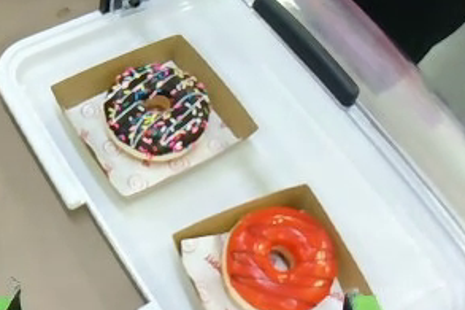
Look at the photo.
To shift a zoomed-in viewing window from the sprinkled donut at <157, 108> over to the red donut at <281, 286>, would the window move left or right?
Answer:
right
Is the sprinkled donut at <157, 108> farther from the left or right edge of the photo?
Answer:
right
